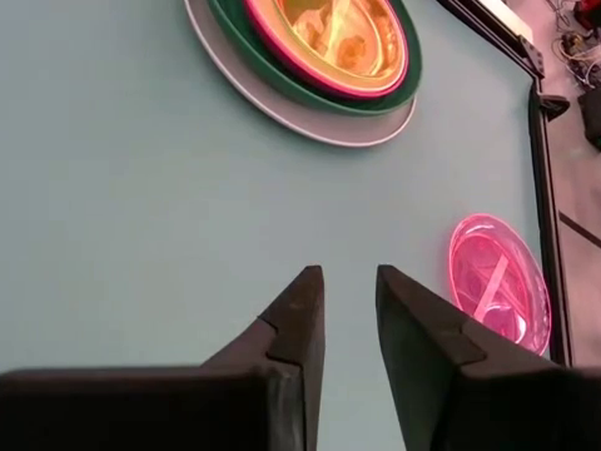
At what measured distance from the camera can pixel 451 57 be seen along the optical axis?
0.56m

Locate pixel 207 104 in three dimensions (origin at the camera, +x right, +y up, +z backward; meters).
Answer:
(-0.073, 0.095, -0.321)

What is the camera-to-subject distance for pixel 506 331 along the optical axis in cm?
40.6

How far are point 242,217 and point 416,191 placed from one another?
0.654ft

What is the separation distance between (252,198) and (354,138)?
125 mm

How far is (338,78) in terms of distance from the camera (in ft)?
1.19

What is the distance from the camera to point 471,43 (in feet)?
1.99

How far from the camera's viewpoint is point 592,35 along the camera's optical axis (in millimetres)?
3601

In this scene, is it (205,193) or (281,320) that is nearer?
(281,320)

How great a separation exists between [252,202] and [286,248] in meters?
0.04

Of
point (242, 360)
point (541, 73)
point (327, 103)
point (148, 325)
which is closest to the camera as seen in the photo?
point (242, 360)

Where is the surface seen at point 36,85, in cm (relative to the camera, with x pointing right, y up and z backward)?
(-16.7, 8.9, -25.9)

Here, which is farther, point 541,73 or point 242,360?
point 541,73

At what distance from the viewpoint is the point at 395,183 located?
1.317 feet

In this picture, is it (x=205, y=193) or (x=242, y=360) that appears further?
(x=205, y=193)

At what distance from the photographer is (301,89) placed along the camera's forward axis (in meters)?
0.33

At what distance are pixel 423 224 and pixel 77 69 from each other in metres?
0.32

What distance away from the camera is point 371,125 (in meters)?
0.40

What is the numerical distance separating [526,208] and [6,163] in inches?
21.27

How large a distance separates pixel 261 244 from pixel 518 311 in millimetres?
298

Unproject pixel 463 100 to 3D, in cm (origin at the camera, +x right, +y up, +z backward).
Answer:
(21.4, 16.4, -53.1)

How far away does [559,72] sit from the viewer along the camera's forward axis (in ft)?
10.61

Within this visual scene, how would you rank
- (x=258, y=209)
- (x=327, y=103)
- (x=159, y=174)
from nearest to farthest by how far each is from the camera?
(x=159, y=174) → (x=258, y=209) → (x=327, y=103)
